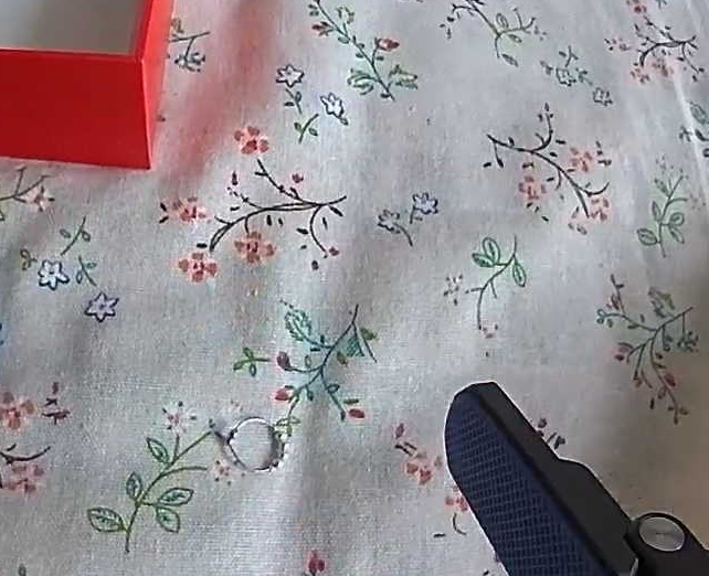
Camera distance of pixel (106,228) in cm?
around 19.5 centimetres
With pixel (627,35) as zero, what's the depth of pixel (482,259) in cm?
around -6.2 centimetres
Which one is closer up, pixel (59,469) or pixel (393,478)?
pixel (59,469)
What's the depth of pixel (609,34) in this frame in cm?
around 28.9 centimetres
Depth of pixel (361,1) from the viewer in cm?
around 25.4 centimetres
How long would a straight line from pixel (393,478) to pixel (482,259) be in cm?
around 7.8 centimetres
